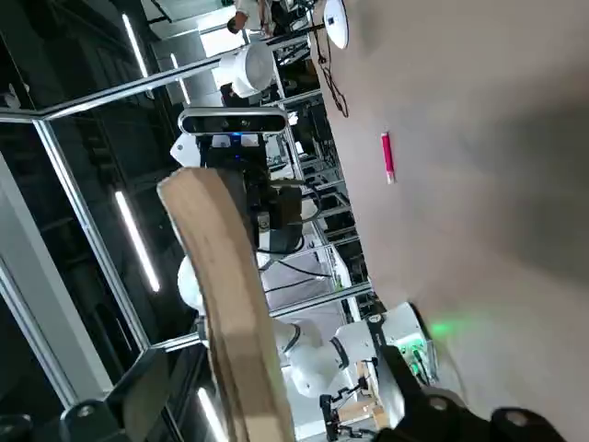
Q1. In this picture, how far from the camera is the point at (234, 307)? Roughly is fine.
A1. Approximately 5 inches.

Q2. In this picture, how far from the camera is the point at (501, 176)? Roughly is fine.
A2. Approximately 17 inches.

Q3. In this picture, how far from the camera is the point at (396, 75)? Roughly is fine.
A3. Approximately 27 inches.

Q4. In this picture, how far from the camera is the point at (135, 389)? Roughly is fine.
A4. Approximately 4 inches.

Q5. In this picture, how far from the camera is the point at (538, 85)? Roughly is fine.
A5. Approximately 14 inches.

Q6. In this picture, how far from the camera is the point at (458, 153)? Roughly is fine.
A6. Approximately 21 inches.

